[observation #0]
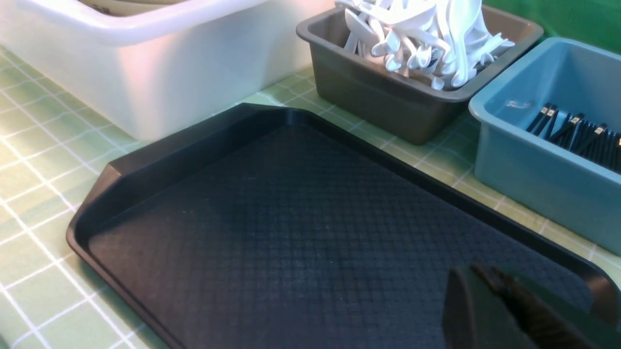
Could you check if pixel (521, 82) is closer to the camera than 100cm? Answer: yes
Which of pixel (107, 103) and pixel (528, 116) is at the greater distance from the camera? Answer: pixel (528, 116)
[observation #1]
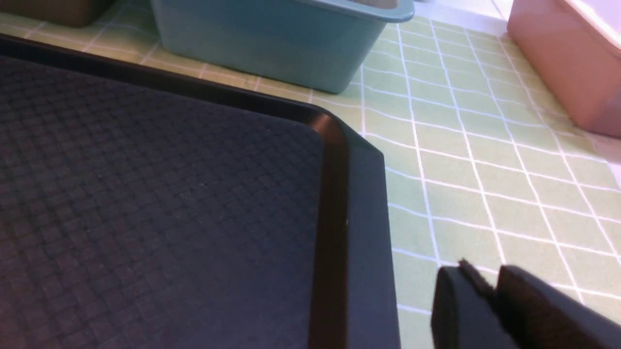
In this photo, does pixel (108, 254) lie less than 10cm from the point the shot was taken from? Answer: no
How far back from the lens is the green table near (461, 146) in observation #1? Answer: about 38.3cm
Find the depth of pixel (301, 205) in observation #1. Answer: about 28.9cm
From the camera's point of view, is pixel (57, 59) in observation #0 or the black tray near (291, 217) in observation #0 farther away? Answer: pixel (57, 59) in observation #0
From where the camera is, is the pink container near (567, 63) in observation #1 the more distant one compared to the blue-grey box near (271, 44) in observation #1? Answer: yes
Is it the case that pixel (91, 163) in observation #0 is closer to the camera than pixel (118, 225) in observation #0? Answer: no
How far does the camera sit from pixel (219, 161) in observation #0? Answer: about 46.9cm
